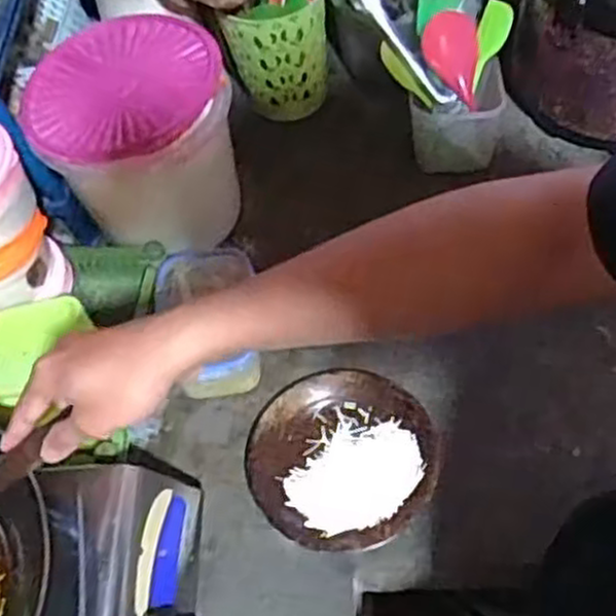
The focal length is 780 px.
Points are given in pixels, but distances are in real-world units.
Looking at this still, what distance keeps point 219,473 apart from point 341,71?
610 millimetres

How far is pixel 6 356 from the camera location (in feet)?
2.510

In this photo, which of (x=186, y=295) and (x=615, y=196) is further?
(x=186, y=295)

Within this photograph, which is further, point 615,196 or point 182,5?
point 182,5

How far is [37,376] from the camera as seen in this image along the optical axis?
505 mm

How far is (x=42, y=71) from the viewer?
0.880m

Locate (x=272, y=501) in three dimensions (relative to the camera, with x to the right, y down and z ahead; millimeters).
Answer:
(-34, 192, 784)

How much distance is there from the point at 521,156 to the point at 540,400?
13.44 inches

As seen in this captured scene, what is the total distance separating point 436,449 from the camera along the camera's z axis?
0.787 m

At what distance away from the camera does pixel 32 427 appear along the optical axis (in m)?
0.534

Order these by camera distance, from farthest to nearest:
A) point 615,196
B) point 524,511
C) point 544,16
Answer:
point 544,16, point 524,511, point 615,196

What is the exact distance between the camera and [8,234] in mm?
775

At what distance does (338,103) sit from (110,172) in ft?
1.313

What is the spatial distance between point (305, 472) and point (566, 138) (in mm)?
559

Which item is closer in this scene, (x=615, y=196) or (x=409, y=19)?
(x=615, y=196)

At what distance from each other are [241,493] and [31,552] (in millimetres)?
227

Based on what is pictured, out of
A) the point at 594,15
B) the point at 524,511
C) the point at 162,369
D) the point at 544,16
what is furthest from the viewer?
the point at 544,16

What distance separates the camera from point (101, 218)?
918 mm

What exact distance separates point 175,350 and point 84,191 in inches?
17.74

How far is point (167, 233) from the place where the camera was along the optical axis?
92.8 cm

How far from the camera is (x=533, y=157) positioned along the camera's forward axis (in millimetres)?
1006

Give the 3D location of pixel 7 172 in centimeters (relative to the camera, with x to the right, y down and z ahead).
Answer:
(-26.4, -12.1, 73.8)

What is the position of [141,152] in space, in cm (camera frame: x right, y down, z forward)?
(-15.9, -15.1, 79.3)
